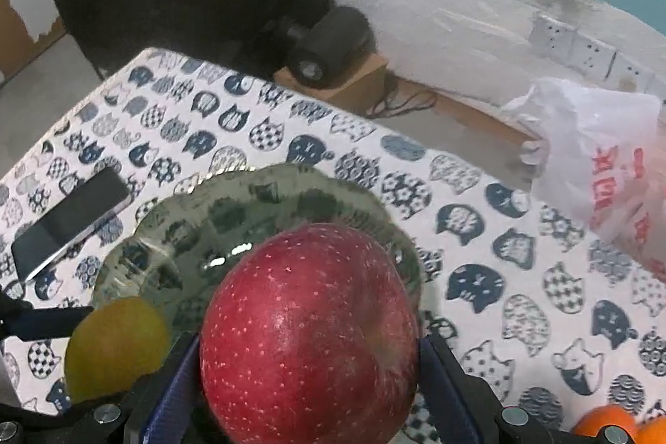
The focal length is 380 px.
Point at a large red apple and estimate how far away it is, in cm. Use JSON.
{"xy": [311, 328], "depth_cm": 8.3}
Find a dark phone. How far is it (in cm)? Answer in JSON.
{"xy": [73, 220], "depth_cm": 34.9}
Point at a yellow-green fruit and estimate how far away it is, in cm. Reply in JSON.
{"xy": [120, 341], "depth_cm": 16.9}
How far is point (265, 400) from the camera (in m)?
0.08
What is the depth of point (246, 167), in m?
0.36
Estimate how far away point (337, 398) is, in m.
0.08
